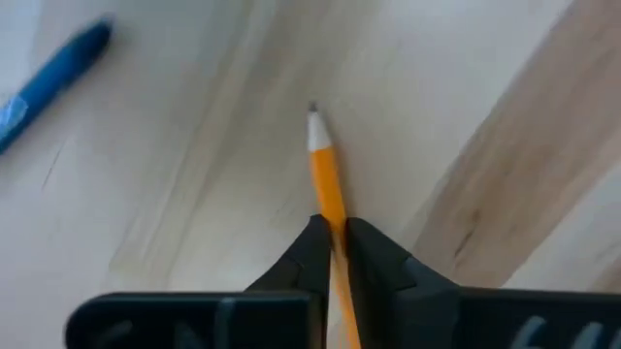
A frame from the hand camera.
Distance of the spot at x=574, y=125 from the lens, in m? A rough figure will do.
I'd estimate 0.09 m.
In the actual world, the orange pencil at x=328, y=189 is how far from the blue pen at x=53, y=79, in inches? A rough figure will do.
Looks like 3 in.
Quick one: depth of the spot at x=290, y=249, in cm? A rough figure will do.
Roughly 8 cm.
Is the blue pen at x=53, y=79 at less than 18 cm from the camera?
yes
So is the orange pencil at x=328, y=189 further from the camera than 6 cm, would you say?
yes
